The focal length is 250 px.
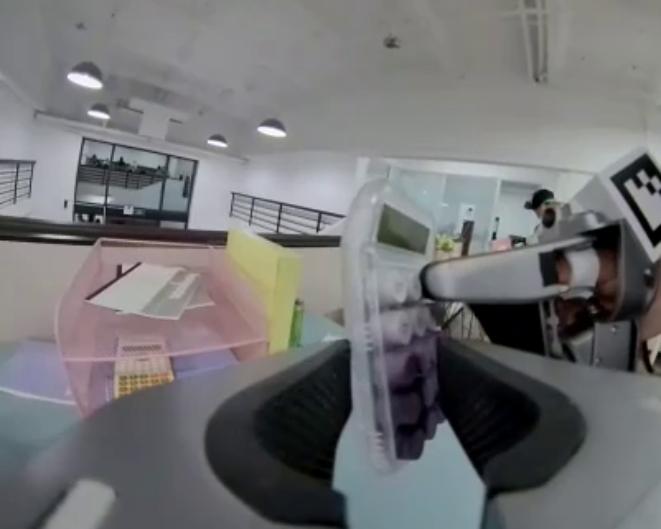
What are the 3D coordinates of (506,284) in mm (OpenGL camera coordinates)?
(94, -14, -114)

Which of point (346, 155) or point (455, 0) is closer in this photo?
point (455, 0)

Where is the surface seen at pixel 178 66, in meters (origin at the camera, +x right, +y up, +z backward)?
(-3.079, 3.480, -3.553)

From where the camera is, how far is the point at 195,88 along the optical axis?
4.35 metres

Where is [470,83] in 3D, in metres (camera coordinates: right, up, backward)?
(2.026, 2.716, -2.680)

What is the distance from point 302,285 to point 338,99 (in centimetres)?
465.4

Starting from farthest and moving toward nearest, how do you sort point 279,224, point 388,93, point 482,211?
point 279,224 → point 482,211 → point 388,93

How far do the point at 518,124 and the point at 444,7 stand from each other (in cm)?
186.0

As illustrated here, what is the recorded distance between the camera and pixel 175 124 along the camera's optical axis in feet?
17.05

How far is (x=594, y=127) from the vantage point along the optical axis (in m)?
1.71

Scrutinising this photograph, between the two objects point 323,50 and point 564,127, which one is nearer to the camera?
point 564,127

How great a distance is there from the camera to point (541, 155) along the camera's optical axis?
2.27 metres

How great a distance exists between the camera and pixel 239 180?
23.008 ft

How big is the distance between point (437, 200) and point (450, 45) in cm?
294.7

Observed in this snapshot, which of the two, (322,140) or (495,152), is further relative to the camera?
(322,140)

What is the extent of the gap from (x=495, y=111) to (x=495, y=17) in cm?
134.5

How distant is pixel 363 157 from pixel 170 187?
5145 millimetres

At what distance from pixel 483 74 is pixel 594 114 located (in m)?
1.74

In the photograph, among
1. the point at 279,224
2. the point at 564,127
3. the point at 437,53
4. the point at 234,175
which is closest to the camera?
the point at 564,127

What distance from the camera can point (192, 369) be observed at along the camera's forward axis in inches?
12.87

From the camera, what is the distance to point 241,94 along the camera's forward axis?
15.383 feet

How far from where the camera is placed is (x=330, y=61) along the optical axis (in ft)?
10.72

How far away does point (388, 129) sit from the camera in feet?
12.12
